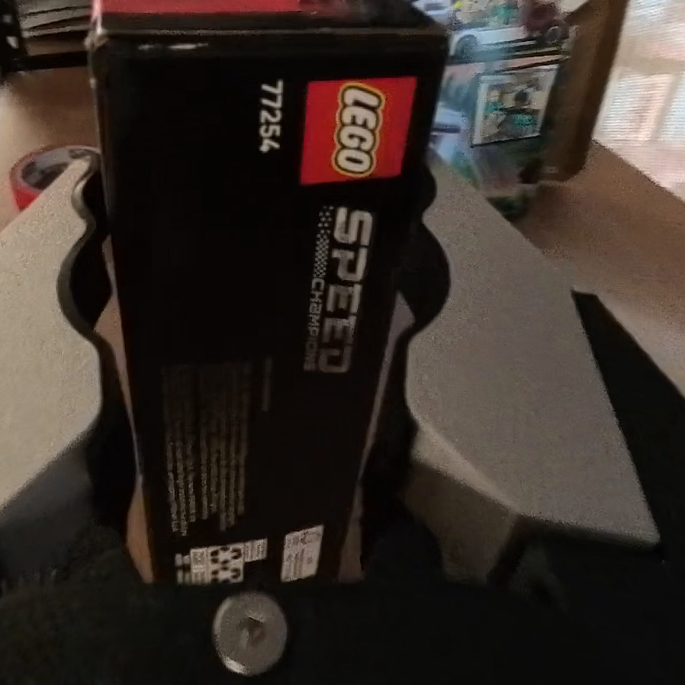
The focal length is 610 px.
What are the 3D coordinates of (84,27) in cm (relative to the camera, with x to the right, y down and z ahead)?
(-34.3, -41.6, 71.4)

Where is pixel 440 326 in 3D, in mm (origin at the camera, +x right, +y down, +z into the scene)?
(13, -3, 89)

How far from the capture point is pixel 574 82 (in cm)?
46.7

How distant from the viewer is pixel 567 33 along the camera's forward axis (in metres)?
0.41

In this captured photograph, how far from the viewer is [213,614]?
5.7 cm

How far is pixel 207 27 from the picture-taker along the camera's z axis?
8.6cm

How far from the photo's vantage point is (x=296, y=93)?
3.70 inches

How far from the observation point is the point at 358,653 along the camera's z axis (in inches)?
2.22

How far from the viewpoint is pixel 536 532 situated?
0.231ft

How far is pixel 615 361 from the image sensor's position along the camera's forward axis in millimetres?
87

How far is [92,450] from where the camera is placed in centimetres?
7.2

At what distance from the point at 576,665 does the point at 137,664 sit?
0.113 ft

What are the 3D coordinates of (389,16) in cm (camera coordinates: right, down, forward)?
(0.8, -5.5, 9.6)
